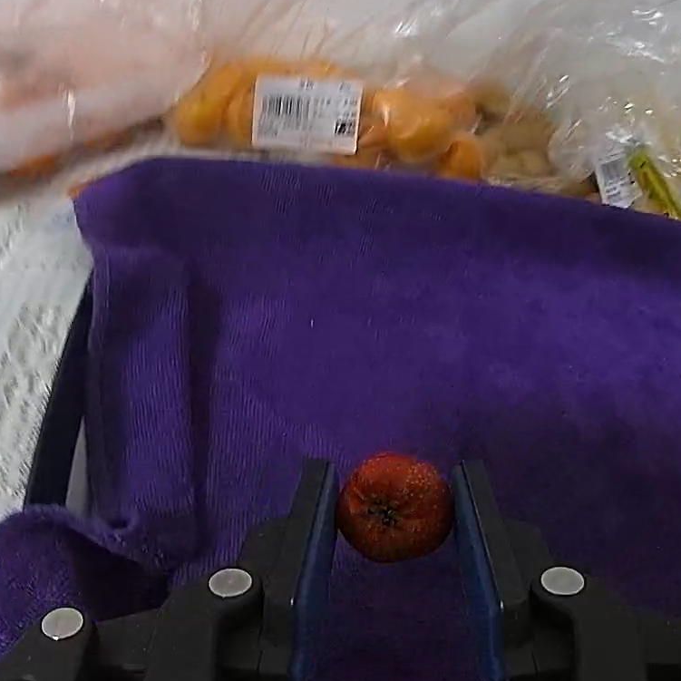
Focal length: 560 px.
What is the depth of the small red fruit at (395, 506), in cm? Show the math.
Actual size ≈ 2.3 cm
Edges: (389, 563), (402, 454)
Apparent size = sqrt((402 - 389)^2 + (563 - 454)^2) = 110 px
Depth = focal length * actual size / apparent size = 560 * 2.3 / 110 = 11.7 cm
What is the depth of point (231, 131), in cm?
26.2
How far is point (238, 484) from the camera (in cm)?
15.0
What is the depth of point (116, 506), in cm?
12.7
